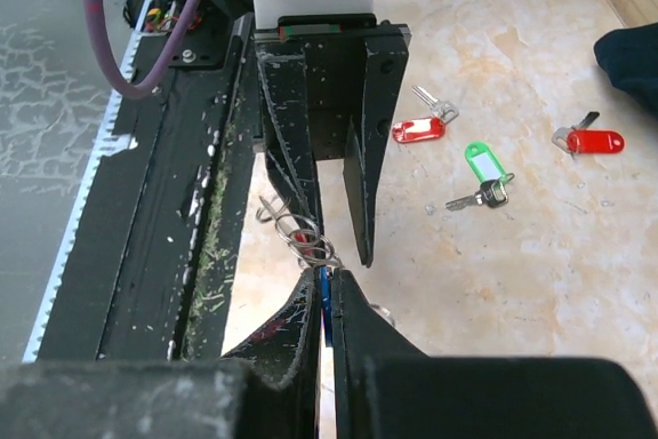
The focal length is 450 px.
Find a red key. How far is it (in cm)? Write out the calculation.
Pixel: (580, 141)
Edges: (567, 142), (624, 142)
Span in pixels = 624 - 567 = 57 px
Physical span ≈ 4.9 cm
Depth = focal length · physical span / span in pixels = 450 · 4.9 / 57 = 38.7 cm
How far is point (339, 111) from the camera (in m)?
0.246
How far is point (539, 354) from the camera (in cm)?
33.1
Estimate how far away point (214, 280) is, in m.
0.397
